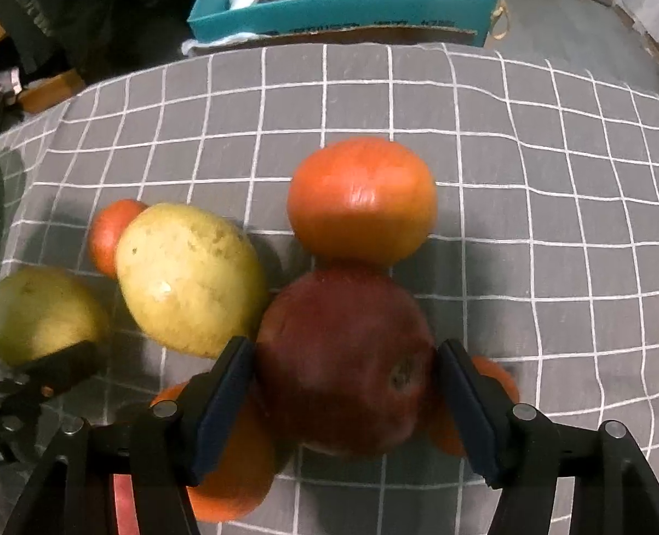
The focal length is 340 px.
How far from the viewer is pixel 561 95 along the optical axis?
172mm

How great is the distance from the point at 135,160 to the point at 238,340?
0.178 m

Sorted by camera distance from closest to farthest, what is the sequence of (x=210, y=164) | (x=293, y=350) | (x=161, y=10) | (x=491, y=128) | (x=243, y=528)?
(x=293, y=350) → (x=243, y=528) → (x=491, y=128) → (x=210, y=164) → (x=161, y=10)

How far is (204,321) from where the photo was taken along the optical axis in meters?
0.126

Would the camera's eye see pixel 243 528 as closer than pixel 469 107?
Yes

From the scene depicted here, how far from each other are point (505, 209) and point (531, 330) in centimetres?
6.9

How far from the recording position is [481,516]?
12.3 centimetres

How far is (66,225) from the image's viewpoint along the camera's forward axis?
0.192 m

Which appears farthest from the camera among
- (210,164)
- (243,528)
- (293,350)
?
(210,164)

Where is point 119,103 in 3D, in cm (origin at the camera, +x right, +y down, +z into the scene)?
(-17.3, -13.1, 21.2)

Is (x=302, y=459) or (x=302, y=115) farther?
(x=302, y=115)

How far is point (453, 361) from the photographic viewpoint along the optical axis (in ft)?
0.311

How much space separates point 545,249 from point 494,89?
0.108 metres

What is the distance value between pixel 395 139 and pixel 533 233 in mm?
97

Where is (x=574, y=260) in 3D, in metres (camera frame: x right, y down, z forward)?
(0.140, -0.003, 0.158)

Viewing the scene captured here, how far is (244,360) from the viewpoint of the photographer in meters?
0.103

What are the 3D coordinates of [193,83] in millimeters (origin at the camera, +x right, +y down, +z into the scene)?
(-98, -129, 201)

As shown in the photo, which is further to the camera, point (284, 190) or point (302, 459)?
point (284, 190)

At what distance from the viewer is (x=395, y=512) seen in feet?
0.430

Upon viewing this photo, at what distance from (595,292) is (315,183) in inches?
6.56

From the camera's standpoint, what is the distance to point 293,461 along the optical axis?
0.147 m

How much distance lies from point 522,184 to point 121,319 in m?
0.252

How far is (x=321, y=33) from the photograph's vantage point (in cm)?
30.8
